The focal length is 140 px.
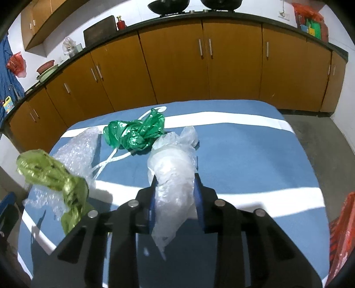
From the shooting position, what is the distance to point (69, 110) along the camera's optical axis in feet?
3.38

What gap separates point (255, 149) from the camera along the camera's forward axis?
0.16 meters

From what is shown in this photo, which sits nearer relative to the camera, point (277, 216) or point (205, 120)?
point (277, 216)

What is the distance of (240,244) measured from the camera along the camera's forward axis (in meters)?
0.04

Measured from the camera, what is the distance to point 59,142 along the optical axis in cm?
27.5

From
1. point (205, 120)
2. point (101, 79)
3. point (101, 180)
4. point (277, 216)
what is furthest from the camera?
point (101, 79)

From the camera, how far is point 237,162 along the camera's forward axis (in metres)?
0.15

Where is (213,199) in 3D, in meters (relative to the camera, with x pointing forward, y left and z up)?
(0.082, -0.024, -0.036)

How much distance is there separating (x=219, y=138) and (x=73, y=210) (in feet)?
0.64

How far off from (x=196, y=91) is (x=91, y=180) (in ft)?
2.77

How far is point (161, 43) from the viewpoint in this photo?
63.6cm

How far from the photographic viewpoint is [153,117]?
6.88 inches

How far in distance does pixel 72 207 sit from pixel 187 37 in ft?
2.83

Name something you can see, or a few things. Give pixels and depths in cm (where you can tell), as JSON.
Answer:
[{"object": "table", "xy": [244, 151], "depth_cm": 15.8}, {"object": "orange-red basket", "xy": [342, 222]}, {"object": "dark green bag", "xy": [135, 133], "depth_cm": 17.6}, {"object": "white crumpled plastic bag", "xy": [173, 177], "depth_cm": 11.0}]

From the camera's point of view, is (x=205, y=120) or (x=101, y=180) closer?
(x=101, y=180)

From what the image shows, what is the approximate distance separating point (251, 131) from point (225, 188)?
0.10 metres

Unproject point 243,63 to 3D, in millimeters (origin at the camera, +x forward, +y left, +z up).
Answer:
(666, -418, 503)

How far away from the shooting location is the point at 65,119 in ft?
3.69
